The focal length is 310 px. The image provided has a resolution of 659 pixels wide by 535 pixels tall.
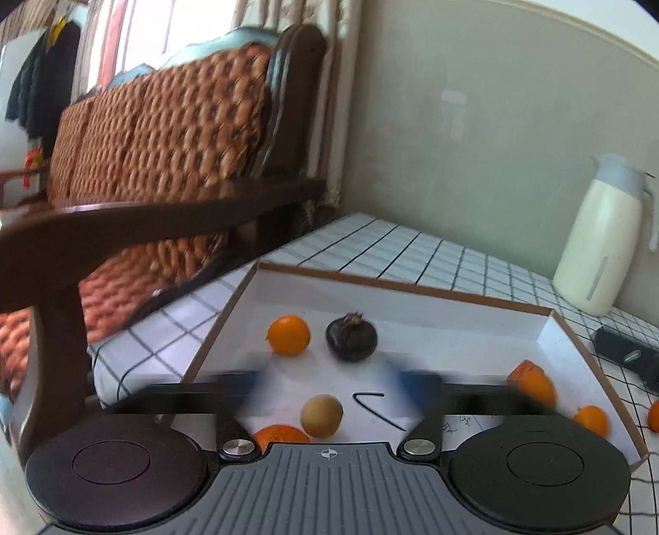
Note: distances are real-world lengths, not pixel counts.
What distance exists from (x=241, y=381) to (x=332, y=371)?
0.153m

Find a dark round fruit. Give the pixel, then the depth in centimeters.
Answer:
[351,338], 24.0 centimeters

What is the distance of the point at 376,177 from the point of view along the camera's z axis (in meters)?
0.633

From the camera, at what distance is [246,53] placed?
1.565 feet

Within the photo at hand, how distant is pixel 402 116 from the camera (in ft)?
1.822

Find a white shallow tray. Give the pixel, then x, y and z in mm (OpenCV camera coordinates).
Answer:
(412, 305), at (80, 20, 293)

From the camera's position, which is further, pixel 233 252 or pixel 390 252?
pixel 233 252

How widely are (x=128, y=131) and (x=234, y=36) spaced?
417 mm

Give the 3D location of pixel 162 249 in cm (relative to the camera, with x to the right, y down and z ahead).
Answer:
(-37.8, -7.9, 62.0)

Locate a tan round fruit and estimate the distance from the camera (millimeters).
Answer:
(321, 416), 167 millimeters

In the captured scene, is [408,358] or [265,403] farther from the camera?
[408,358]

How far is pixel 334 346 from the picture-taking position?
242mm

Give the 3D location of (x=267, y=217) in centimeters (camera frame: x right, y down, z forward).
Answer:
(-11.1, -11.8, 53.1)

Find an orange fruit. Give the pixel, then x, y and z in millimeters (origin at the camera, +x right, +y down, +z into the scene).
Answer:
[288, 334], at (-32, 39, 234)

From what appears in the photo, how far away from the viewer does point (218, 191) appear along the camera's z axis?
41.6cm

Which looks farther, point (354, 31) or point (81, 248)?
point (354, 31)

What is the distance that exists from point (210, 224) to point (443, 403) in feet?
1.206

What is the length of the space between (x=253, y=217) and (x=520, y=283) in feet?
1.465

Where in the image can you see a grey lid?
(613, 170)

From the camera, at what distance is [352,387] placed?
0.225 metres

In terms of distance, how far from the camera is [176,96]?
0.568m

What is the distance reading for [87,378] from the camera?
0.896 ft
